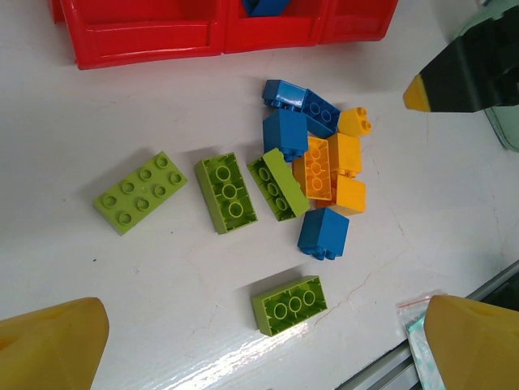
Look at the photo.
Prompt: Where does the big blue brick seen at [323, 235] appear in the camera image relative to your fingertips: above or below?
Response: Above

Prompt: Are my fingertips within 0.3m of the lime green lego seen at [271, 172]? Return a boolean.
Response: True

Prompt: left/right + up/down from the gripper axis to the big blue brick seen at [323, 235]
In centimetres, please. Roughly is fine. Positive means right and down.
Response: [+6, +9]

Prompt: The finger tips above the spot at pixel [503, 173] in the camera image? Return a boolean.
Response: False

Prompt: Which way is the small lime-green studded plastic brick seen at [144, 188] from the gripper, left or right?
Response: left

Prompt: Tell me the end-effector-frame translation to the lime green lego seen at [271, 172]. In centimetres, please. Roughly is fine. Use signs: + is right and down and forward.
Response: [+1, +3, +19]

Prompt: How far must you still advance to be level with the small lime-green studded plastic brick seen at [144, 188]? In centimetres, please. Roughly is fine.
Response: 14

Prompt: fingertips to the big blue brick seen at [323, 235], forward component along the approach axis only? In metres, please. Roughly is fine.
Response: 0.18

